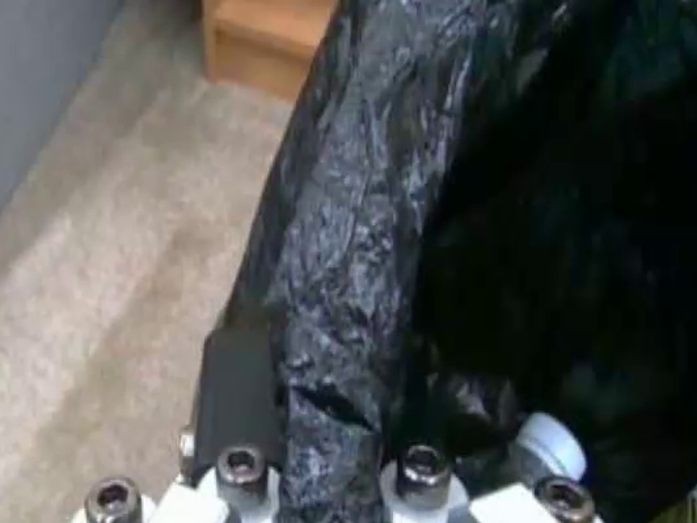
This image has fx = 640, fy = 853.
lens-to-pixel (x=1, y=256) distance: 23.0 inches
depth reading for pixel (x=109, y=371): 20.8 inches
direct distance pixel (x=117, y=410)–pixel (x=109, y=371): 1.3 inches
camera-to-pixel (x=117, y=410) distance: 20.0 inches
